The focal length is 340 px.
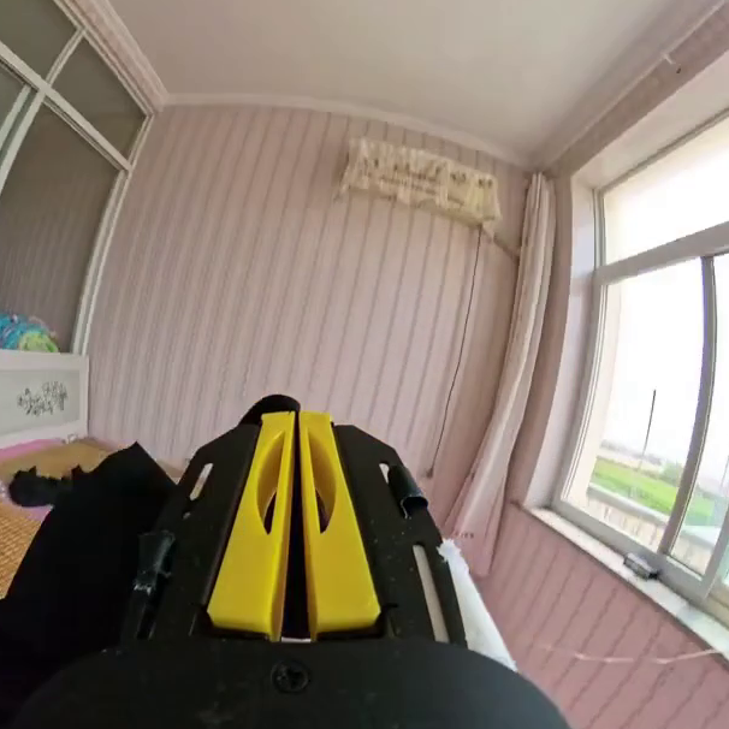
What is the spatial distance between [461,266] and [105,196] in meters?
2.133

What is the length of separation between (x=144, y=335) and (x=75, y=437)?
0.757 m

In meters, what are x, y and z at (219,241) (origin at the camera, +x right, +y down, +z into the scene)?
(-0.770, -0.705, 1.703)

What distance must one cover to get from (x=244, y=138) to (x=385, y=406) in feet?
5.822

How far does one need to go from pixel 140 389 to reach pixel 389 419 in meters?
1.422

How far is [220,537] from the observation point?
63mm

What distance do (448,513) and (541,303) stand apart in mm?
1240

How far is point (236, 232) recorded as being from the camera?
67.55 inches

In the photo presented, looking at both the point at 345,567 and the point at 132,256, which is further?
the point at 132,256

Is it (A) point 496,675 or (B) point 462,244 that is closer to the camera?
(A) point 496,675

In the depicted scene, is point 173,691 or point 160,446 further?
point 160,446

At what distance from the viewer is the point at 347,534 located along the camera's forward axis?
70mm

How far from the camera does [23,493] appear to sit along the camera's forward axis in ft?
2.476

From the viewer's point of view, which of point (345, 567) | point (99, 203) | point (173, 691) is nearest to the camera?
point (173, 691)

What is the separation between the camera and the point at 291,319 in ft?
5.734

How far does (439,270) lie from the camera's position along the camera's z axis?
1.853 meters

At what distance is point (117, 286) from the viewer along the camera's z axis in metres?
1.612

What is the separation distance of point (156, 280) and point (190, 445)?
0.971 meters

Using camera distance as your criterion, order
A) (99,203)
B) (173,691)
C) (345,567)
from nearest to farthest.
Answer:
(173,691)
(345,567)
(99,203)

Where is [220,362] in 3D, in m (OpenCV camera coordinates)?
(-0.767, -0.022, 1.703)

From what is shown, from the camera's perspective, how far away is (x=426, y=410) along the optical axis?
182.0 centimetres

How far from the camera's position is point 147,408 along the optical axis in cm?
164.2

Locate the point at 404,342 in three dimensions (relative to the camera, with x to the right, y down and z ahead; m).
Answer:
(0.215, -0.119, 1.813)
